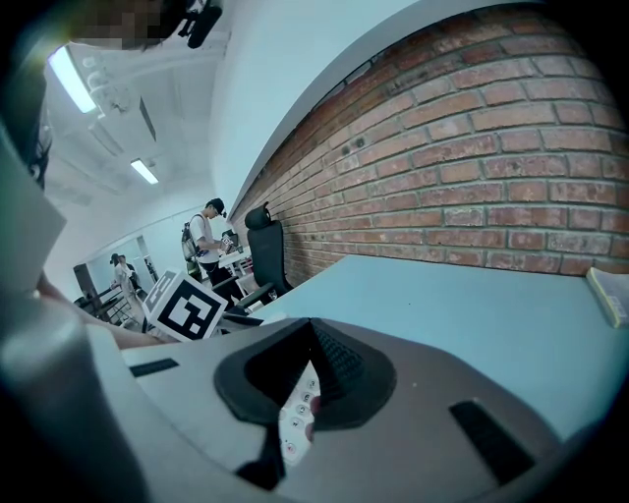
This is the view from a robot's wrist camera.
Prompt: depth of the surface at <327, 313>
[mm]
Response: Approx. 369 millimeters.

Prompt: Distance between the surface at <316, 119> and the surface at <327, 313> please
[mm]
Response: Approx. 760 millimeters.

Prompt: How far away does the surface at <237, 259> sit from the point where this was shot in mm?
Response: Approx. 1510 millimeters.

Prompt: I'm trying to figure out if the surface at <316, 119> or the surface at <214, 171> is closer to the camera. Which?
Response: The surface at <316, 119>.

